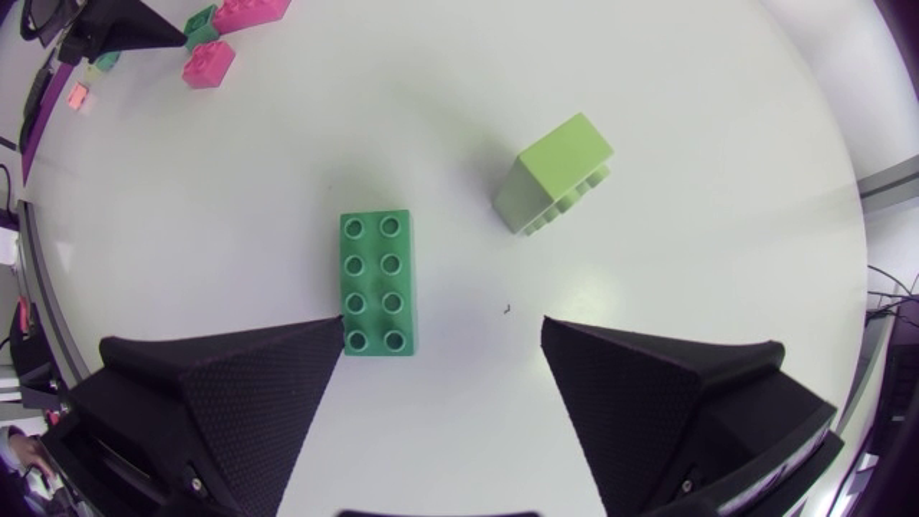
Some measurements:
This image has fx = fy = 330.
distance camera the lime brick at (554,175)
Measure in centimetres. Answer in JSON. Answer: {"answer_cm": 9.7}
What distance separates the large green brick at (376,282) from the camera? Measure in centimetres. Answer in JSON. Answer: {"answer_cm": 13.4}
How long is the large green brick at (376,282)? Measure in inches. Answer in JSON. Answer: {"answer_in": 2.4}
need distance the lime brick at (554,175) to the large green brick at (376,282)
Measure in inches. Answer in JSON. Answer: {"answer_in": 3.2}
